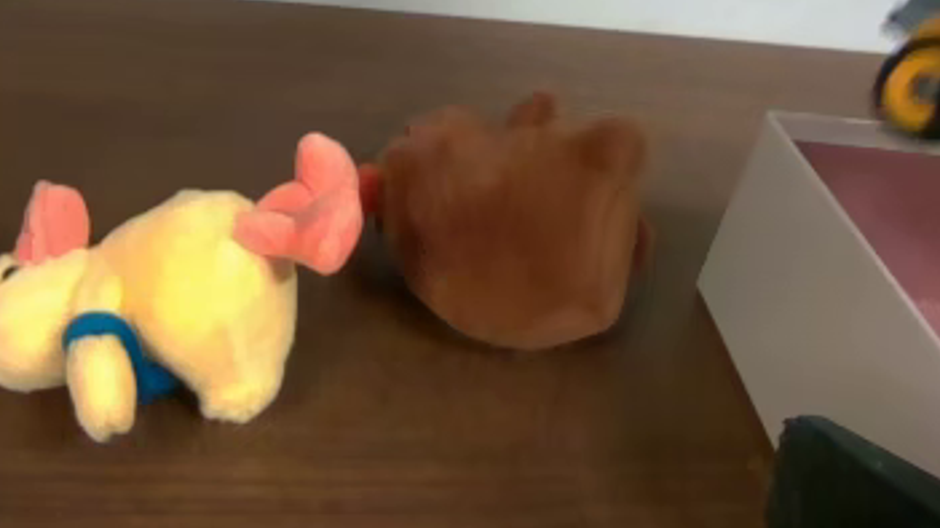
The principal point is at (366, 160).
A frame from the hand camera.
- Could you work out the 3D offset from the gripper's fingertips to the brown plush toy? Three numbers please, in mm, along the camera axes: x right, y up, z backward.
= (52, 18, -233)
